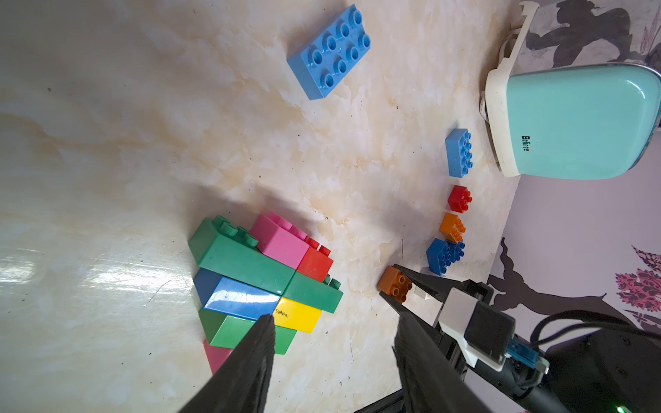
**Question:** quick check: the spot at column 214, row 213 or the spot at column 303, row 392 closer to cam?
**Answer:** The spot at column 214, row 213 is closest.

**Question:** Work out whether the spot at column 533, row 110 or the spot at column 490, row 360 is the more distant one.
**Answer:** The spot at column 533, row 110 lies farther out.

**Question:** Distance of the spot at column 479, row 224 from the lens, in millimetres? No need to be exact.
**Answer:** About 513 mm.

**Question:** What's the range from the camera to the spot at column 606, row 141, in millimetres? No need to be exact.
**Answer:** It's about 344 mm away.

